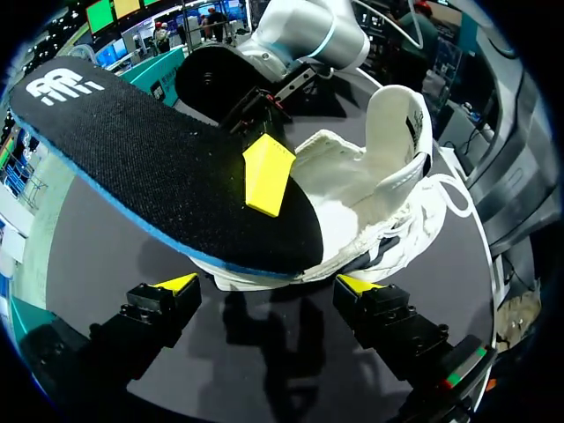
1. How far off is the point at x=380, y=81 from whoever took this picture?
It's about 1948 millimeters away.
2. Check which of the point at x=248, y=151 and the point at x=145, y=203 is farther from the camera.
I'd go with the point at x=248, y=151.
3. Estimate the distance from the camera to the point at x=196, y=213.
About 64 millimeters.
